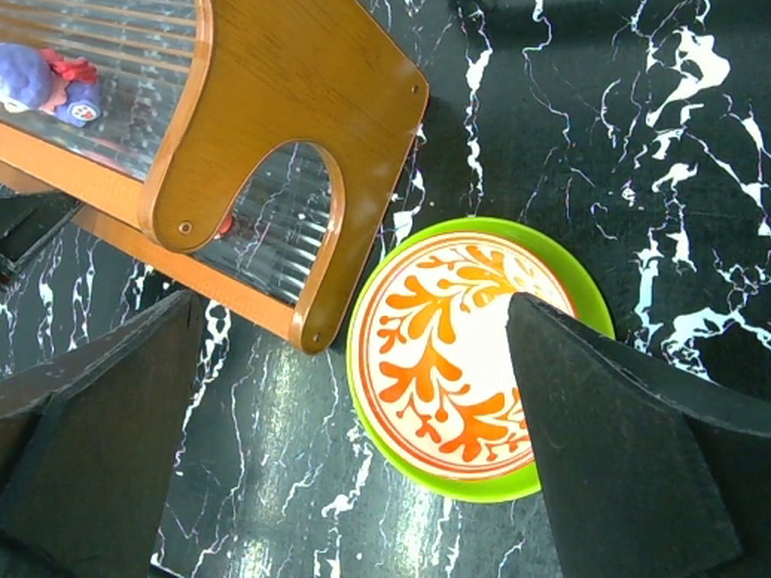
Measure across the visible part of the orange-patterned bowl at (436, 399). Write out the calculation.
True size ≈ 14.7 cm
Edges: (409, 476), (528, 228)
Size in pixels = √((528 − 409)² + (476 − 228)²) = 275 px
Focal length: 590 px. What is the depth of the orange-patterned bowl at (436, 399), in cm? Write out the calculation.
Distance from the camera = focal length × true size ÷ size in pixels = 590 × 14.7 ÷ 275 = 31.5 cm
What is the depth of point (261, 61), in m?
0.256
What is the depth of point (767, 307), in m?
0.270
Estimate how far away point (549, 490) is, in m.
0.115
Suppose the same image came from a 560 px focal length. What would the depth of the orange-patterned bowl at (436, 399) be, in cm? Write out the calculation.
Distance from the camera = focal length × true size ÷ size in pixels = 560 × 14.7 ÷ 275 = 29.9 cm
